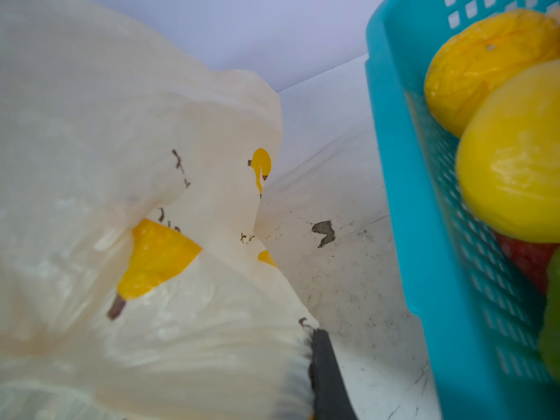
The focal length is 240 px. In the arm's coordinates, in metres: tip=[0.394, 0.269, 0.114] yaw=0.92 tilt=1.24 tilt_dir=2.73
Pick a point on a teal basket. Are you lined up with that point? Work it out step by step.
Teal basket: at (478, 307)
Going straight down, the gripper lands at: (390, 371)
Error right in the picture ~ 0.060 m
Error up in the picture ~ 0.000 m
Picture right, in the arm's axes = (cos(yaw), sin(yaw)) = (cos(0.92), sin(0.92)) = (0.606, 0.796)
Picture up, in the arm's axes = (-sin(yaw), cos(yaw)) = (-0.796, 0.606)
Move = error right * picture right + error up * picture up = 0.060 * (0.606, 0.796) + 0.000 * (-0.796, 0.606) = (0.036, 0.048) m
Goal = tip + move = (0.394, 0.269) + (0.036, 0.048) = (0.430, 0.317) m
Distance to move = sqrt(0.036**2 + 0.048**2) = 0.060 m
Lined up (within 0.02 m)? 0.060 >= 0.02, so no
